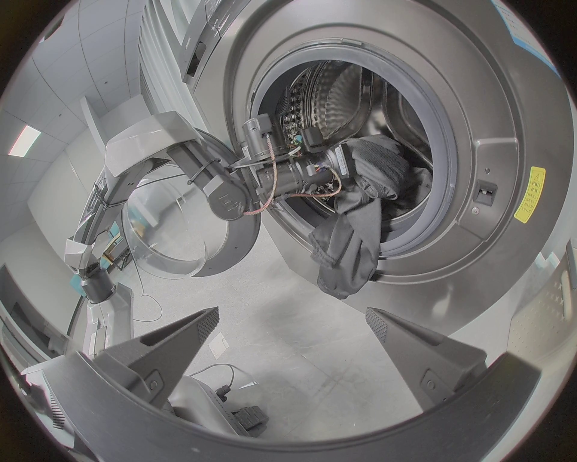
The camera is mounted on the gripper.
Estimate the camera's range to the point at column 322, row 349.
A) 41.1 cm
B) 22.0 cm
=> A
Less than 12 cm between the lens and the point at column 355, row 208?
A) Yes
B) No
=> B
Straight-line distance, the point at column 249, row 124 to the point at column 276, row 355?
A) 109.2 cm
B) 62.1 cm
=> B
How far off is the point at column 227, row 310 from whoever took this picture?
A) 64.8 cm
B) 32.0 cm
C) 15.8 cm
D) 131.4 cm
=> A
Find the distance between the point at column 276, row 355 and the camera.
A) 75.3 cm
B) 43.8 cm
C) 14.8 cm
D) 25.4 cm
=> B
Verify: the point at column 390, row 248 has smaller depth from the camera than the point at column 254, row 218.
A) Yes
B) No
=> A
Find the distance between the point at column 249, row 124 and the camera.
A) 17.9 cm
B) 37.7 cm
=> A
